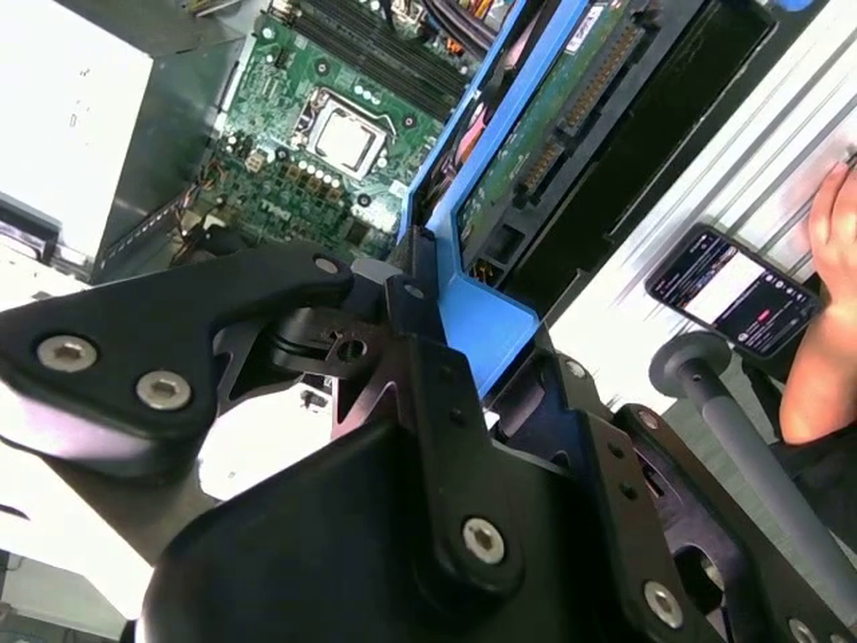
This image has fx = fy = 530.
The width of the phone at (710, 280) is three inches.
As far as I can tell, the phone at (710, 280) is nineteen inches from the camera.
